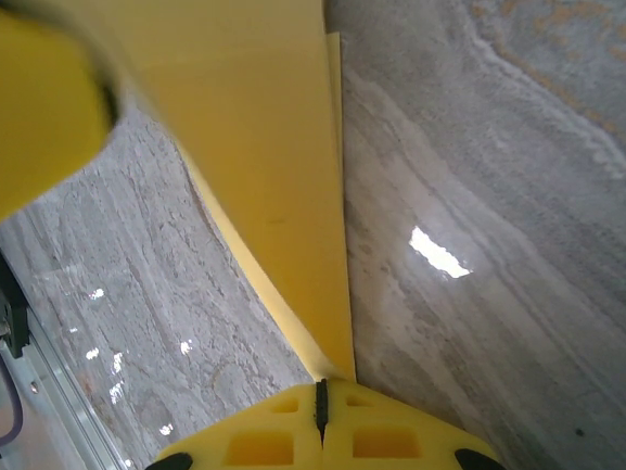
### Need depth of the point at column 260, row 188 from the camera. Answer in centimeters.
8.1

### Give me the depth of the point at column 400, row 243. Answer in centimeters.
7.4

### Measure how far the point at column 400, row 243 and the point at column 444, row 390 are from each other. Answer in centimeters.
2.7

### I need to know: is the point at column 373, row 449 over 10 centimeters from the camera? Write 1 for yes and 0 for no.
0

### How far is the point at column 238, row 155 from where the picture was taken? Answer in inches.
3.1

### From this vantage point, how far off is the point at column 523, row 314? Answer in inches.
2.4

